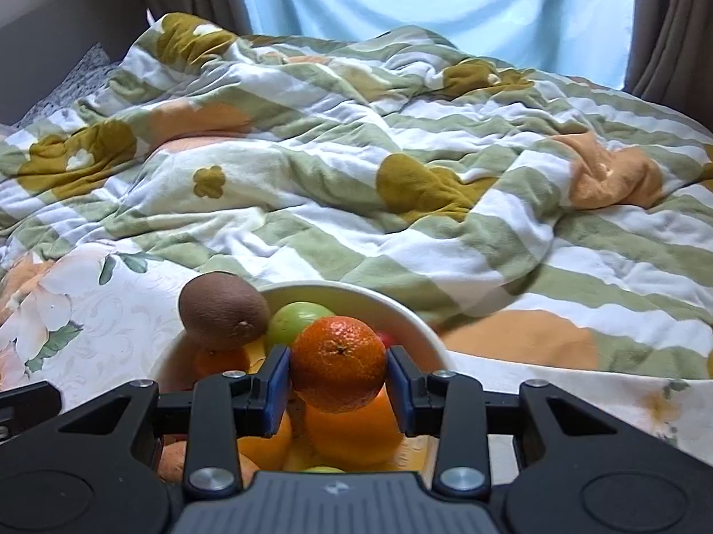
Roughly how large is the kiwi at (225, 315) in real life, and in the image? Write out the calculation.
Physical span ≈ 4.8 cm
Edge pixels: (209, 272), (237, 347)
Span in pixels = √((237 − 209)² + (347 − 272)²) = 80 px
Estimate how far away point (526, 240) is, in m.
0.522
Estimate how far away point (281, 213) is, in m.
0.664
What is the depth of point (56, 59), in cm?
105.1
